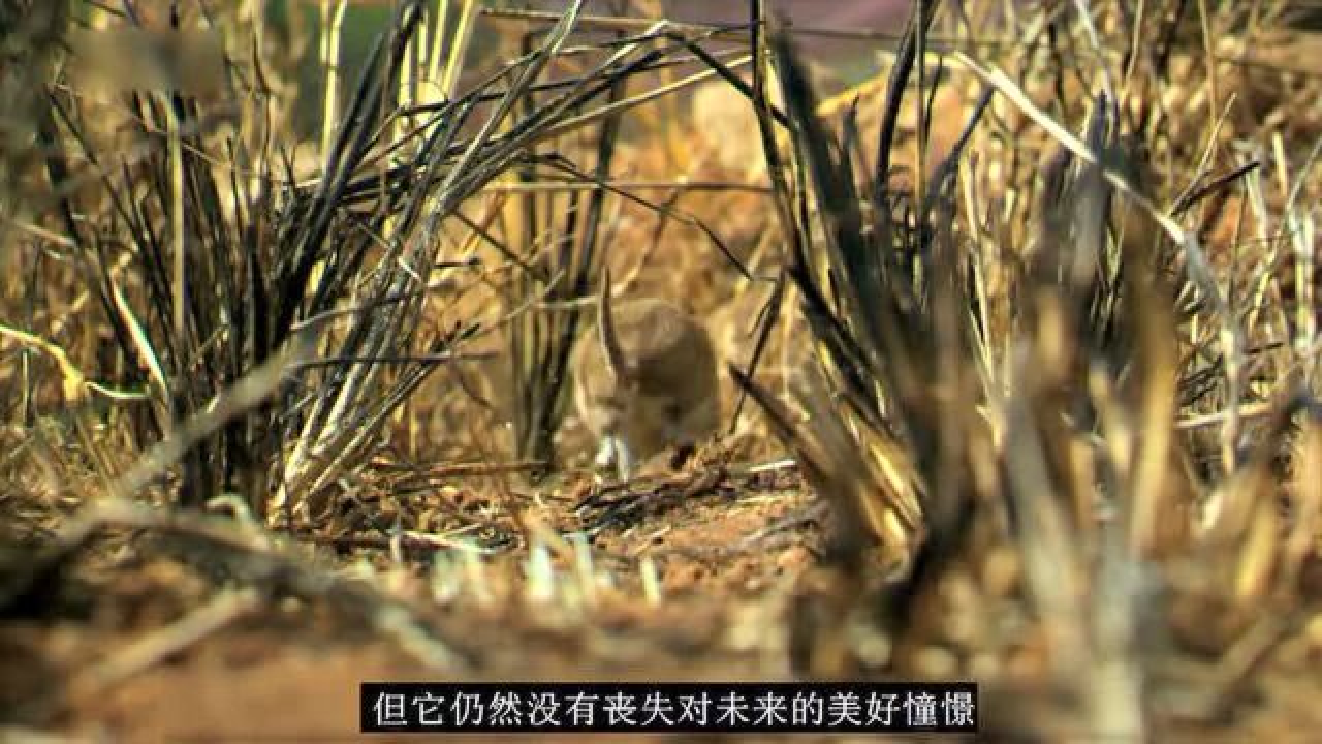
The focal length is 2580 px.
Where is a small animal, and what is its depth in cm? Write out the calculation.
Location: (645, 381)
Endpoints: (608, 273), (651, 455)
Apparent size = sqrt((651 - 608)^2 + (455 - 273)^2) = 187 px
True size: about 6.5 cm
Distance from the camera = focal length * true size / apparent size = 2580 * 6.5 / 187 = 89.7 cm
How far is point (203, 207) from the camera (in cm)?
59.9
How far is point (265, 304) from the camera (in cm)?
58.8
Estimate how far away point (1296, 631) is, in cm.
48.4
